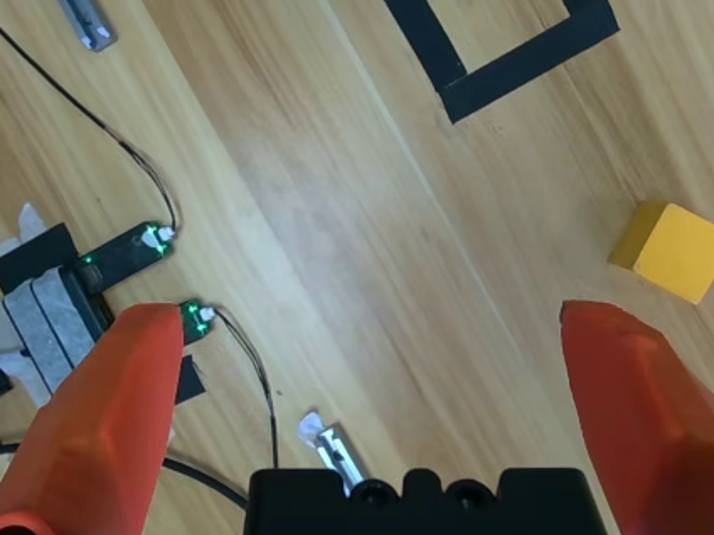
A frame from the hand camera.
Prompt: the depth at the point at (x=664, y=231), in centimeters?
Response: 33.1 centimeters

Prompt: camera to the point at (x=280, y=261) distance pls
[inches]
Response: 15.3 inches

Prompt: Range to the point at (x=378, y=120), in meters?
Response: 0.376 meters

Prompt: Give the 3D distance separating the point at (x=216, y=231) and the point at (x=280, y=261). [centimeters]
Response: 4.2 centimeters

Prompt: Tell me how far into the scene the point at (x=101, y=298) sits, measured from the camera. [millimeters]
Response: 395 millimeters

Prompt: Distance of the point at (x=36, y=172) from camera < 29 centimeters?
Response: Nope

